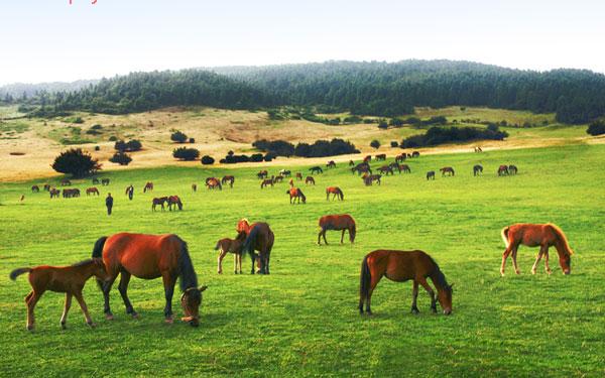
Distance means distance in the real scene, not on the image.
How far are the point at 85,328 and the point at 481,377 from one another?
8900mm

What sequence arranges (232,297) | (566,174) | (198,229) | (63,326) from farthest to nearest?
(566,174) → (198,229) → (232,297) → (63,326)

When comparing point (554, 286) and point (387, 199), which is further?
point (387, 199)

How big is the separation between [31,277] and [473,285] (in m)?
12.4

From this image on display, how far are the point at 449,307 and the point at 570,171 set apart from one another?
4811 cm

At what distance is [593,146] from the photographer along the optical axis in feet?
240

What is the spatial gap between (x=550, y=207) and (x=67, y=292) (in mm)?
32043

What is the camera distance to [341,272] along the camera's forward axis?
20219 mm

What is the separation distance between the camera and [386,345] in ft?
39.6

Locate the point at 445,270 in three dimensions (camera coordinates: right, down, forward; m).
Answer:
(5.07, 2.90, 20.12)

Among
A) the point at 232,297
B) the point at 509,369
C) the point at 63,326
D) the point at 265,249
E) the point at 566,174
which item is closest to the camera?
the point at 509,369

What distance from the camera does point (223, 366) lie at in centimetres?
1116

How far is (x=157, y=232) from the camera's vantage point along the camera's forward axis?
1352 inches

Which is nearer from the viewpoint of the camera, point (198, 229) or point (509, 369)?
point (509, 369)

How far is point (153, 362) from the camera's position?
37.1 feet

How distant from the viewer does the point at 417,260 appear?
14.0 meters

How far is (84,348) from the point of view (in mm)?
12055

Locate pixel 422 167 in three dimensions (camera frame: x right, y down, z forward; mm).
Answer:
(14752, -2592, 69312)

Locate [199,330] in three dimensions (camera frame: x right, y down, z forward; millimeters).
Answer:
(-2393, 3269, 13109)

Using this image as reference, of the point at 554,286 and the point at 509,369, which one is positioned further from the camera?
the point at 554,286

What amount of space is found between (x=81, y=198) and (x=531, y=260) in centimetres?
4956

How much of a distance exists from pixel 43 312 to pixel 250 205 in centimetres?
3022

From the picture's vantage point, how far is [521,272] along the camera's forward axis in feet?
63.8
